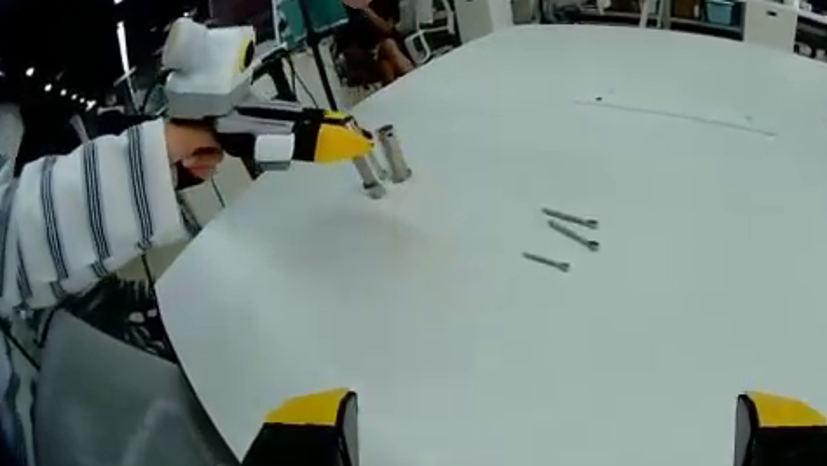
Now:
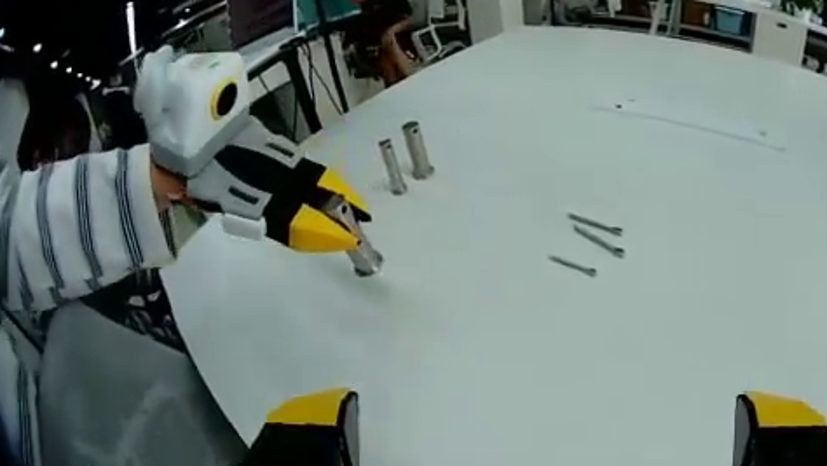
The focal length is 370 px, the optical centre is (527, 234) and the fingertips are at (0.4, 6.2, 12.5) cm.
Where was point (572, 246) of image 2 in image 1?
[547, 241]
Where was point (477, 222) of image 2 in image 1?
[455, 222]
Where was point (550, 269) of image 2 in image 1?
[529, 266]
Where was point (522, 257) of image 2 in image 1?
[505, 255]
